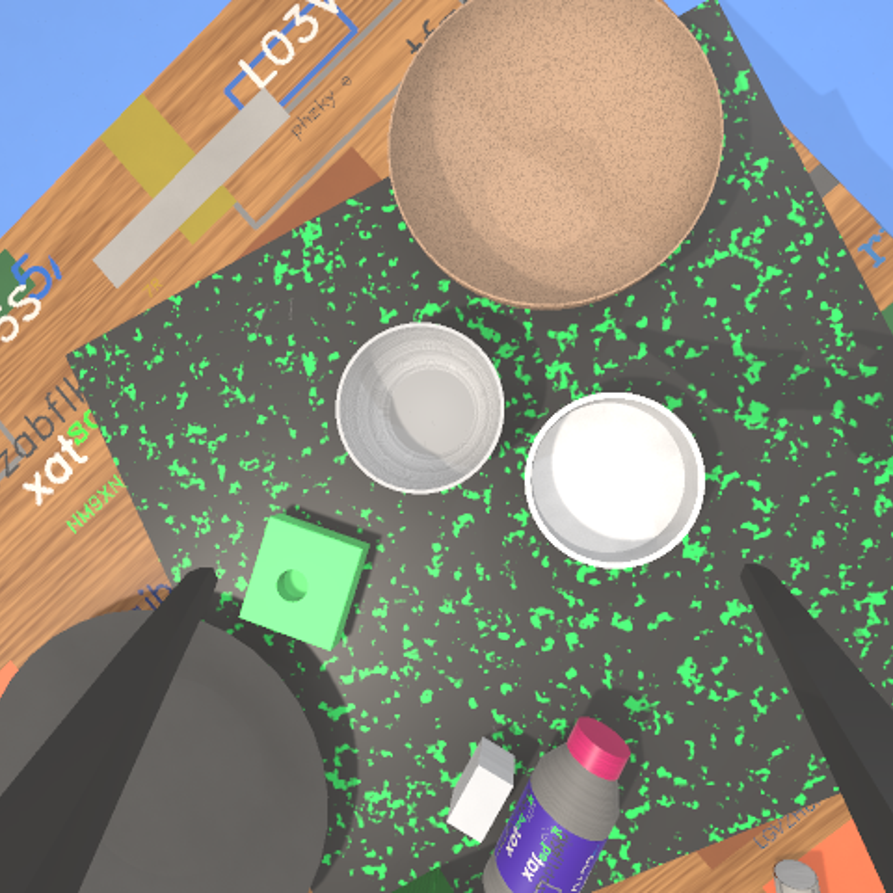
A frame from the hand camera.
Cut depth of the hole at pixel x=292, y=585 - 0.9 cm
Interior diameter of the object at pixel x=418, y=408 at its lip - 8.4 cm
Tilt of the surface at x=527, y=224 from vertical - 90 degrees
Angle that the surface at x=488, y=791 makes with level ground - 0 degrees
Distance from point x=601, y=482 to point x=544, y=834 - 17.9 cm
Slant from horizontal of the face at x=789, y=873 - 90 degrees
